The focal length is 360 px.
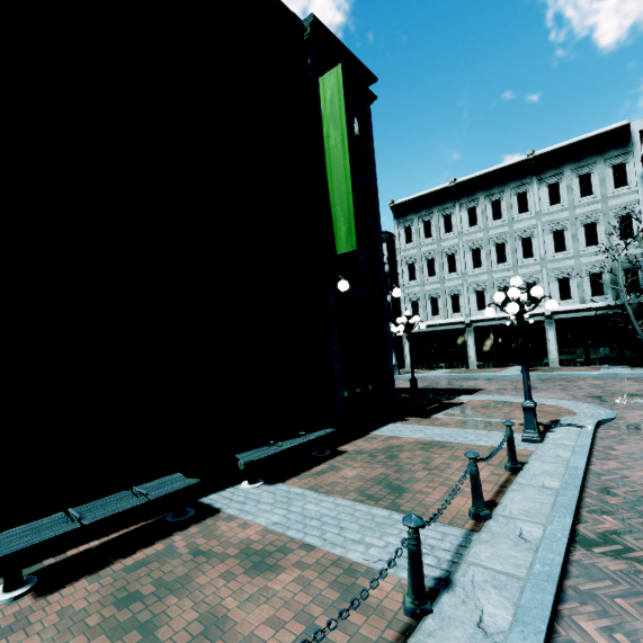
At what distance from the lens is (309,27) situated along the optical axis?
10.5m

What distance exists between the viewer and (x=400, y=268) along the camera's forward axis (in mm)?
29130

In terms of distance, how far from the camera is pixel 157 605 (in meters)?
3.66

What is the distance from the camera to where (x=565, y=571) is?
3.75m

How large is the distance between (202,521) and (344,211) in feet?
25.7

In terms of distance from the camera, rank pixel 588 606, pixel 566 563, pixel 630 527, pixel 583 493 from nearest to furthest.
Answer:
1. pixel 588 606
2. pixel 566 563
3. pixel 630 527
4. pixel 583 493

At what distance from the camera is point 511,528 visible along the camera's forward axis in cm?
441

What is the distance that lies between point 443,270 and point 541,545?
24.6 m

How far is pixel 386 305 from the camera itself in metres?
12.5

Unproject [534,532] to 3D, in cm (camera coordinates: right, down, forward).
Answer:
(262, 258, 429)

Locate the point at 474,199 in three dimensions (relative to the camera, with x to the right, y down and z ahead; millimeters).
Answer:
(10926, -8636, 25584)

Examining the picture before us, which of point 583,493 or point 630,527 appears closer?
point 630,527

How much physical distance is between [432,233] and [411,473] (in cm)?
2399

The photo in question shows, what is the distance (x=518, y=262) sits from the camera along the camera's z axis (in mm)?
23729

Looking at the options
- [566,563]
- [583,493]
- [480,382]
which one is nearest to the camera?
[566,563]

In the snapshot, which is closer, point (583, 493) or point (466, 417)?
point (583, 493)

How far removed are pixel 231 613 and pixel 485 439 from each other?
674cm

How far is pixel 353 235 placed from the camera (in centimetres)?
961

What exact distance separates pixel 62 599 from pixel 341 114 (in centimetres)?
1099

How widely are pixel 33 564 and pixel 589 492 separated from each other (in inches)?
315

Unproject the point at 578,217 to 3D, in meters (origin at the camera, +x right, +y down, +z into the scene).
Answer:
(15.59, -6.27, 21.62)

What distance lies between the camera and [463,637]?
2864 mm
